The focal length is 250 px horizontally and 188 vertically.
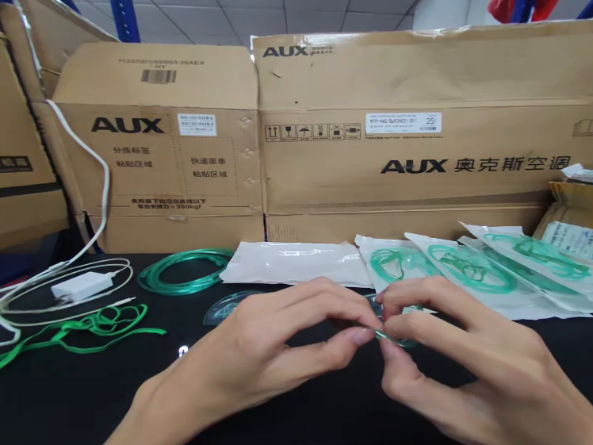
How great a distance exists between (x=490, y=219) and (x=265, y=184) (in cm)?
50.1

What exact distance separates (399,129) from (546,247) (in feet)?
1.332

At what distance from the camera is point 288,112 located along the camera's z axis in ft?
1.466

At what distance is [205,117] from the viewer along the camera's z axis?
1.464 feet

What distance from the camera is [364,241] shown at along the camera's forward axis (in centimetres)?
53.8

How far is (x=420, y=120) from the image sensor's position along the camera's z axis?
43.3cm

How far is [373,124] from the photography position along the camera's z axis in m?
0.438

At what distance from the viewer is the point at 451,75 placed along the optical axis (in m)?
0.403

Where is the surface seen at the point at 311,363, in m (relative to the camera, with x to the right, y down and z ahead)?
(0.010, 0.104, 0.149)

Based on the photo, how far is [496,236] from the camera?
19.76 inches

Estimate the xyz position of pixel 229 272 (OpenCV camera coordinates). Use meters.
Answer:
(-0.110, 0.110, 0.443)

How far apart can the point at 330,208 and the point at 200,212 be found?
0.273 metres

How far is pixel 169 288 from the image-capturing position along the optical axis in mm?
430

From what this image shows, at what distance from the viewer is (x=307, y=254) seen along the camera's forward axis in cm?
52.0

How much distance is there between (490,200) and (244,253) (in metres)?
0.536

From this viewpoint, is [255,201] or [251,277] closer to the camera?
[251,277]

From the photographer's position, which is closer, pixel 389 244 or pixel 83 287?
pixel 83 287

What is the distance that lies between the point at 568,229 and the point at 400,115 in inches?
16.92

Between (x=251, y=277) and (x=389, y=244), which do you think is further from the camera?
(x=389, y=244)

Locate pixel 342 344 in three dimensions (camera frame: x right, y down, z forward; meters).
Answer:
(0.028, 0.093, 0.151)

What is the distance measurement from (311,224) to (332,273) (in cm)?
15.6
